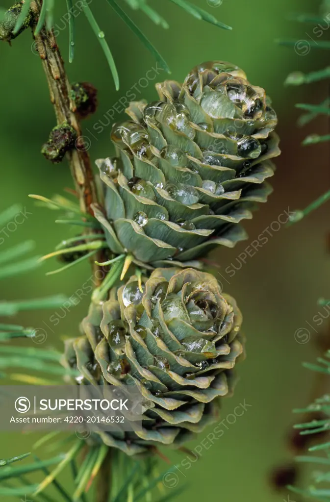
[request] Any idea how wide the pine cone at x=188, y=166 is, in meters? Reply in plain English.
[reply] A grasp on the pine cone at x=188, y=166 requires a jaw opening of about 0.020 m.
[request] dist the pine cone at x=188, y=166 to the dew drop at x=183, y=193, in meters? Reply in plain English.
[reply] Measured in 3D, the distance from the pine cone at x=188, y=166 to the dew drop at x=183, y=193 is 0.003 m.
